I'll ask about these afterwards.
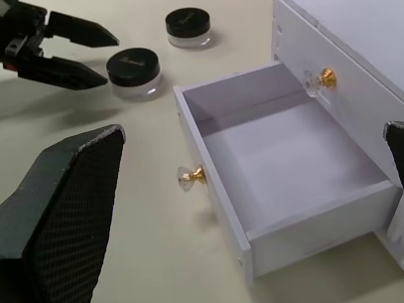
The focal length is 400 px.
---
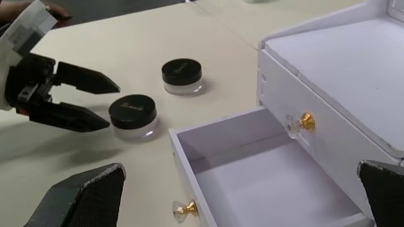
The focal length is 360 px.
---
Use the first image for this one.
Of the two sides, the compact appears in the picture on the left.
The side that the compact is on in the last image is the left.
